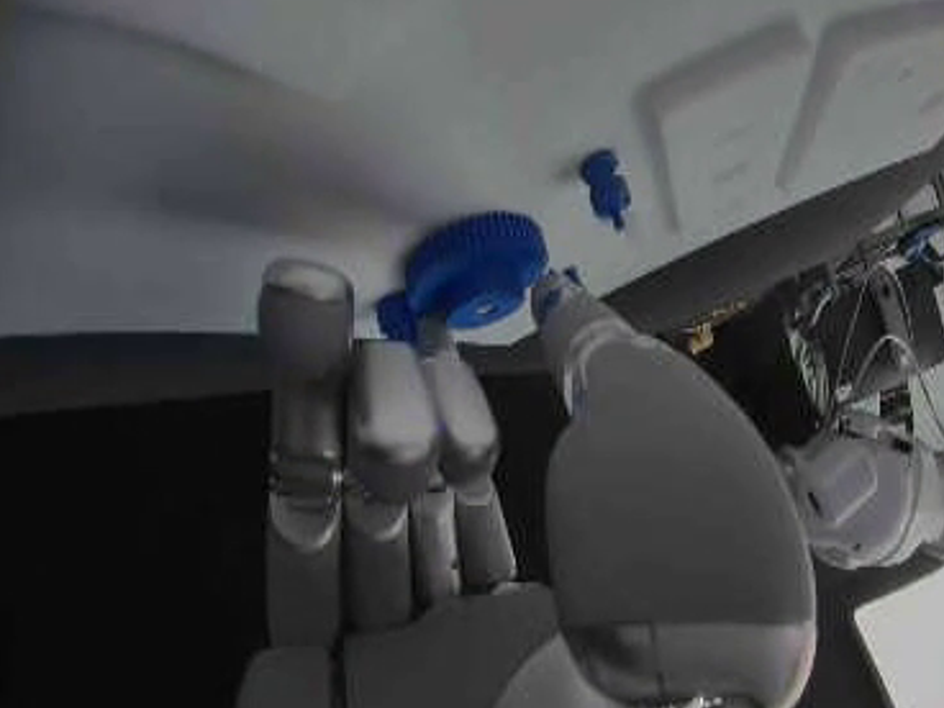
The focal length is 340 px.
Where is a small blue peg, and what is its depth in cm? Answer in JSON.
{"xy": [601, 175], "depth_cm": 10.2}
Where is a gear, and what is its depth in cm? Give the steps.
Position in the image: (473, 270)
Endpoints: (400, 285), (548, 256)
Span in the image = sqrt((548 - 400)**2 + (285 - 256)**2) = 151 px
True span ~ 5.9 cm
Depth = focal length * true span / span in the image = 340 * 5.9 / 151 = 13.3 cm
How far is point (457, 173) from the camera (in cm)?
9.3
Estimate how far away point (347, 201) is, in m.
0.09
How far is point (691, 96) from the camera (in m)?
0.08
